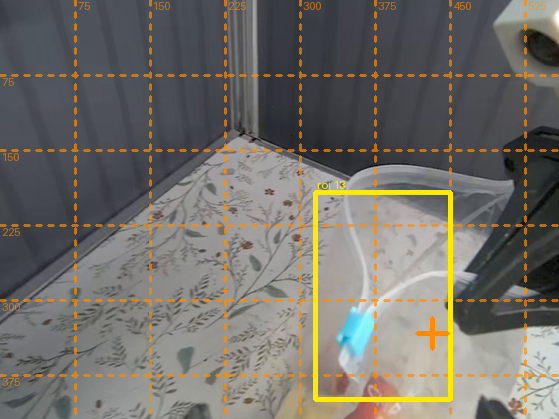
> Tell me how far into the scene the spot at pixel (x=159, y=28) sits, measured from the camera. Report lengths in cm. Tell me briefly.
Estimated at 60.9 cm.
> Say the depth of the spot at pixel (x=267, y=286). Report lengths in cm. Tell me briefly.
The camera is 55.9 cm from the spot at pixel (x=267, y=286).
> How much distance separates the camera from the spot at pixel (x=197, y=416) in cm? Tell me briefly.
I'd estimate 9.2 cm.
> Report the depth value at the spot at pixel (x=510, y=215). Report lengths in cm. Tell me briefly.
The depth is 16.5 cm.
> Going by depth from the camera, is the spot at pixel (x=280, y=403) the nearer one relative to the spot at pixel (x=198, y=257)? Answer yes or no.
Yes
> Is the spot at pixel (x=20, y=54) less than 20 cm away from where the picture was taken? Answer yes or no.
No
